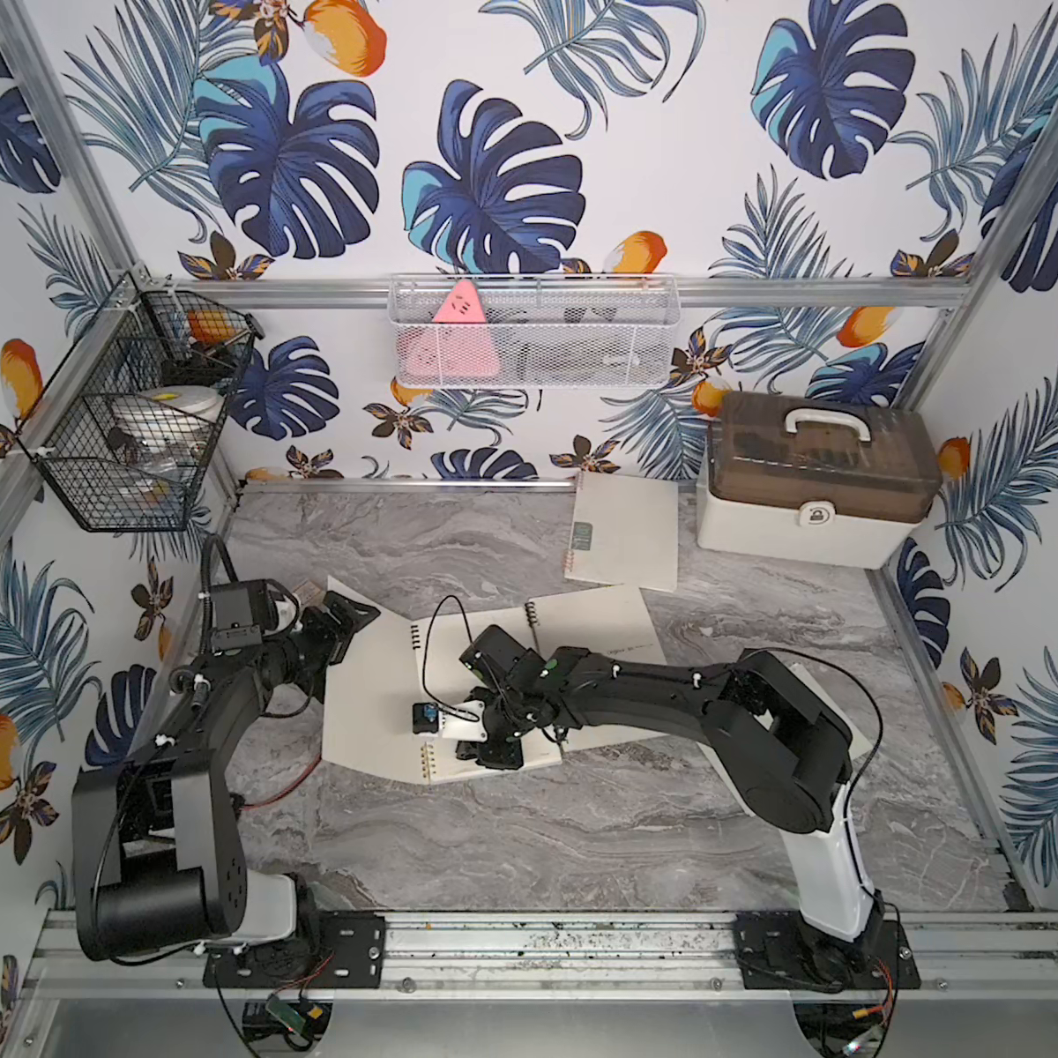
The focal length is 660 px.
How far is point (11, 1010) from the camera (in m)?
0.725
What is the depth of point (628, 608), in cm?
106.5
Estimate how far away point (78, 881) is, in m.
0.434
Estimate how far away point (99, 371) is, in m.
0.821
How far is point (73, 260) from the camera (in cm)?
83.7
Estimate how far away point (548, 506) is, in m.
1.208
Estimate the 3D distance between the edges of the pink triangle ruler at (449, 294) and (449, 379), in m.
0.113
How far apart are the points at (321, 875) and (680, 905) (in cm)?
44.2
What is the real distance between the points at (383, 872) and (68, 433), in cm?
64.4
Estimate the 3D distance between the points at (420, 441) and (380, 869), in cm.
71.8
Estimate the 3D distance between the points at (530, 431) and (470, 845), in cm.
69.4
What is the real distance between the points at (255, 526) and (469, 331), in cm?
54.1
